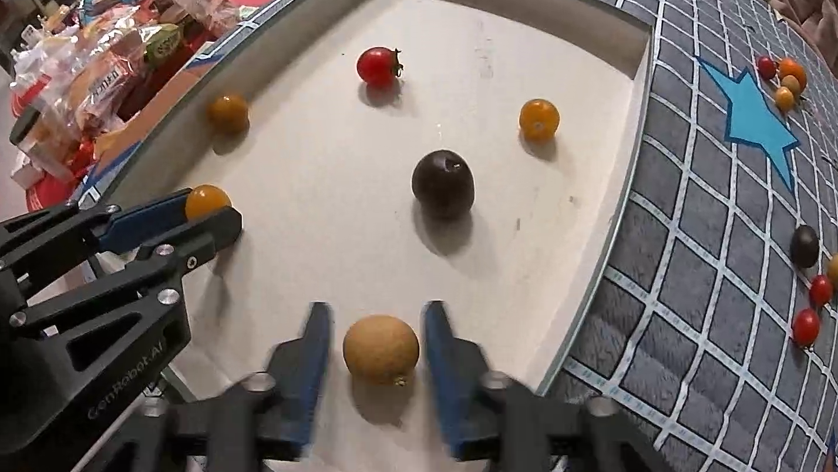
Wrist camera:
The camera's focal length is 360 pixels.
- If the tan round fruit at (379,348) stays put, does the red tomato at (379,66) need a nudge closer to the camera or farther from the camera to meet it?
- closer
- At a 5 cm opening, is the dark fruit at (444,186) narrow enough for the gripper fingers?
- yep
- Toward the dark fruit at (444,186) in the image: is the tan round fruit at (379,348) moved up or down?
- up
